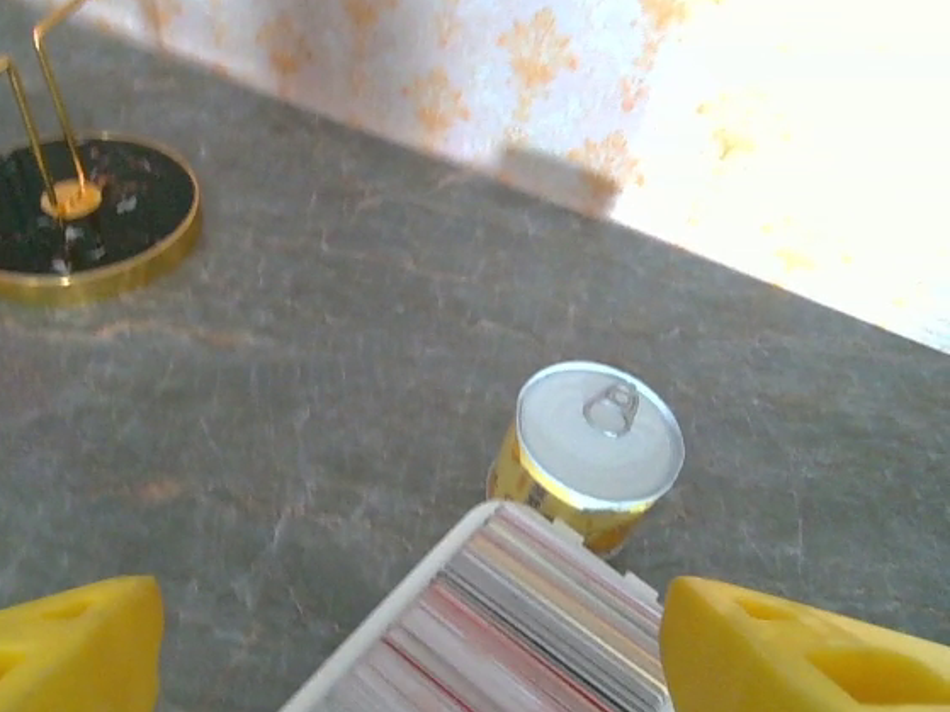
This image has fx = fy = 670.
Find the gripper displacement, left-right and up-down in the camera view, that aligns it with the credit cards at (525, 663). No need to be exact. 0.04 meters right / 0.12 meters down
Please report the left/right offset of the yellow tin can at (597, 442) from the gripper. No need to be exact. 0.08 meters right
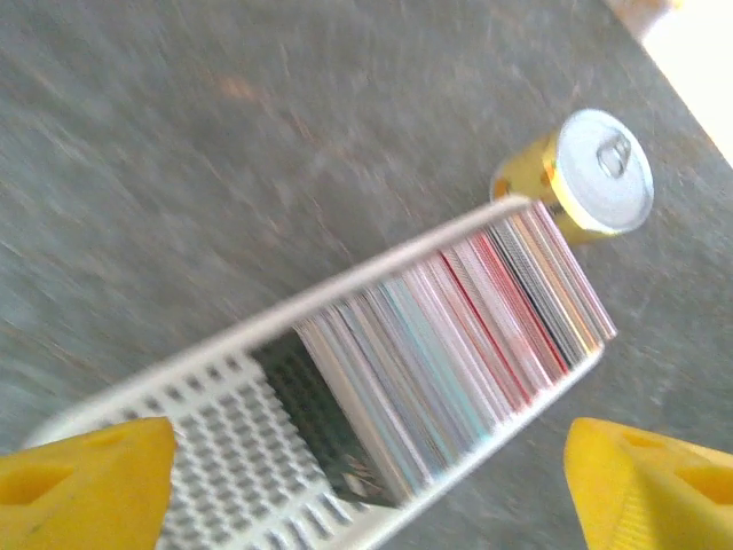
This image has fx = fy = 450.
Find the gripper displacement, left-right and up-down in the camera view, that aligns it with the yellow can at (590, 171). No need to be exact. 0.13 meters right / 0.01 meters up
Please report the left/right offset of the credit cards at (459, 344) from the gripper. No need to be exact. 0.04 meters right
